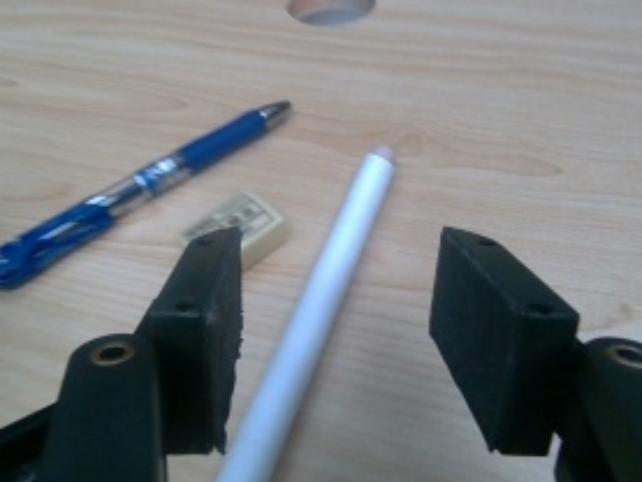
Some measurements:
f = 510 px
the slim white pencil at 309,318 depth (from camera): 15.4 cm
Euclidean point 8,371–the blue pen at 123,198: 7.2 cm
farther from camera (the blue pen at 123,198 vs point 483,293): the blue pen at 123,198
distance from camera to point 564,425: 7.5 cm
